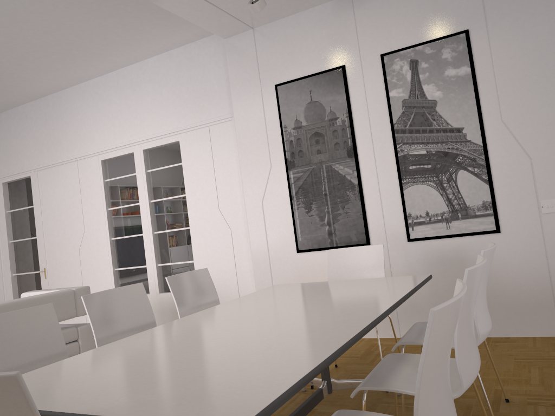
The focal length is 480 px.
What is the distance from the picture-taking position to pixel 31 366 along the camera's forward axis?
2.32 metres

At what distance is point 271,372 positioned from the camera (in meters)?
1.50

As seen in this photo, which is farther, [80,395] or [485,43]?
[485,43]

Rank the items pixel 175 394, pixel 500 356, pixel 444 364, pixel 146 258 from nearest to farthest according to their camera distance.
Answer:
1. pixel 444 364
2. pixel 175 394
3. pixel 500 356
4. pixel 146 258

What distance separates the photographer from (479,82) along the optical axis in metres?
4.14

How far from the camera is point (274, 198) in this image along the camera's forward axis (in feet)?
16.7

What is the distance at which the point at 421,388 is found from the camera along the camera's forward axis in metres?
1.17

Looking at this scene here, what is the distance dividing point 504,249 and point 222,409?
138 inches

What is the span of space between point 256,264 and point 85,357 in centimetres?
319

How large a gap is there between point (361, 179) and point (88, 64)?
3.78m

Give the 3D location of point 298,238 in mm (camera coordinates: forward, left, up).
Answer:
(4939, -214, -418)

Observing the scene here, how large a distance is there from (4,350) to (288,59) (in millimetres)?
3758

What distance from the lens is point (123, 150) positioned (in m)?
6.31

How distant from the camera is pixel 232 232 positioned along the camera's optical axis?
5524 millimetres

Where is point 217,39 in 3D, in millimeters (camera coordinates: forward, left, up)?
(5604, 698, 1845)

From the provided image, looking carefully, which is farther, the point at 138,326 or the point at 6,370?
the point at 138,326

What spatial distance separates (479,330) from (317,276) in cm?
256

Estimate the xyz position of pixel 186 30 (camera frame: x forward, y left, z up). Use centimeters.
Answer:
(543, 103, 189)

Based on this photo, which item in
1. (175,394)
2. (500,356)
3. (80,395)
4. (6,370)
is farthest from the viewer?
(500,356)

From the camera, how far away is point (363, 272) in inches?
146

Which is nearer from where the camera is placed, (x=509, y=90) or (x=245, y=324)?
(x=245, y=324)

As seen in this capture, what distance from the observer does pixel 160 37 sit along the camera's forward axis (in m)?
5.51

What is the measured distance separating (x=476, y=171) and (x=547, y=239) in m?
0.78
